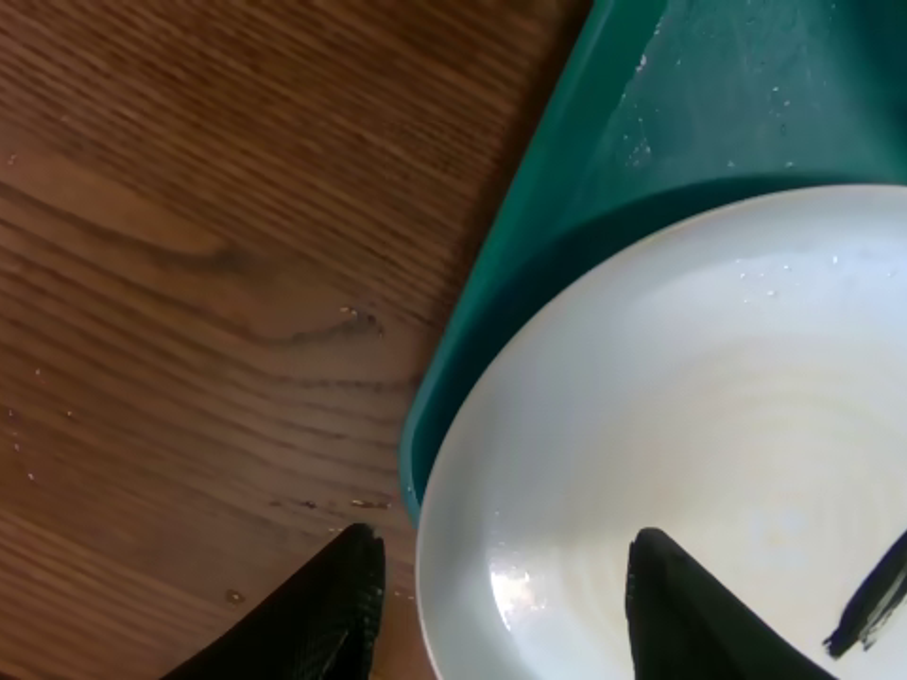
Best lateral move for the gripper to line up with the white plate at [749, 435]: right.
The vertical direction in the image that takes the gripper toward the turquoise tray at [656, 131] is up.
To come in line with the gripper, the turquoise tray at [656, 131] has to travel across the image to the left.
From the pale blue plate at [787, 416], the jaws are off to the left as seen in the photo.
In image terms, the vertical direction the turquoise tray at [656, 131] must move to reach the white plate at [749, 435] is down.
